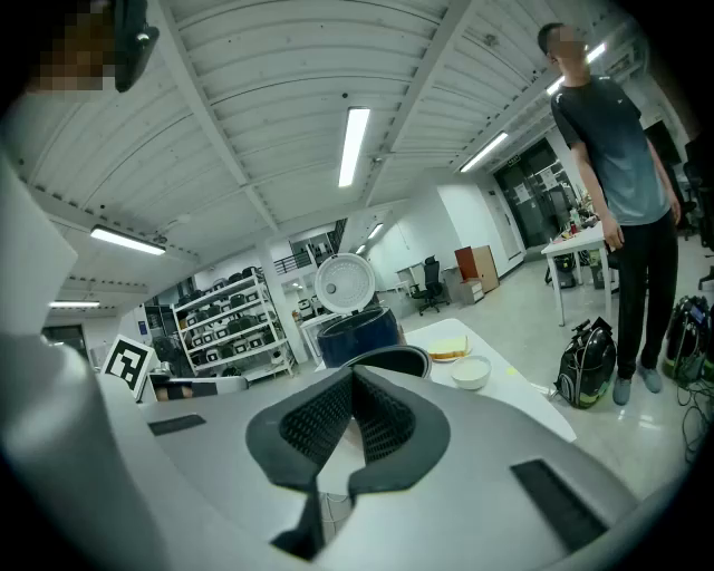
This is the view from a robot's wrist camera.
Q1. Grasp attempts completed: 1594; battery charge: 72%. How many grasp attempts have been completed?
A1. A total of 1594 grasp attempts have been completed.

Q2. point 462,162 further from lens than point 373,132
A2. Yes

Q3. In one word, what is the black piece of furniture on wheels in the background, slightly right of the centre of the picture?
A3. Chair

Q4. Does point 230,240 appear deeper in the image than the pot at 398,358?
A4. Yes

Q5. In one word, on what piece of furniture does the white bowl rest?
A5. Table

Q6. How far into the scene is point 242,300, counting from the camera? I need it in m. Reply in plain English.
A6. 2.82 metres, roughly.

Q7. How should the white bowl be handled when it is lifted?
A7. Grip the rim gently, keeping it level.

